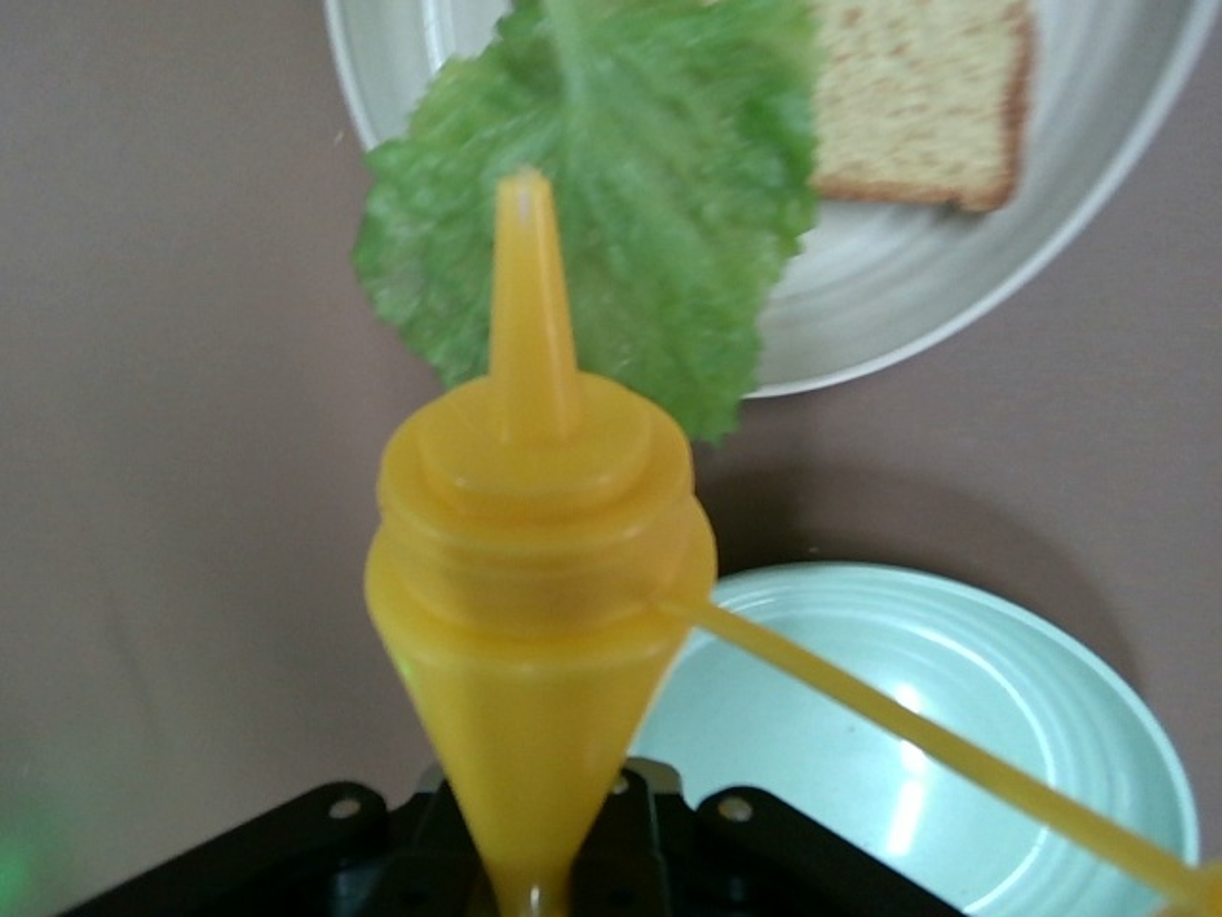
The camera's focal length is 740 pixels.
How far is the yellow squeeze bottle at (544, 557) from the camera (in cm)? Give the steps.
Actual span ≈ 4.0 cm
Edges: (379, 484), (658, 607)
Span in pixels = √((658 − 379)² + (607 − 484)²) = 305 px
Depth = focal length × actual span ÷ span in pixels = 740 × 4.0 ÷ 305 = 9.7 cm
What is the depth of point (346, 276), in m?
0.24
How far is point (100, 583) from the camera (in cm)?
31.2
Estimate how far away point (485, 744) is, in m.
0.10
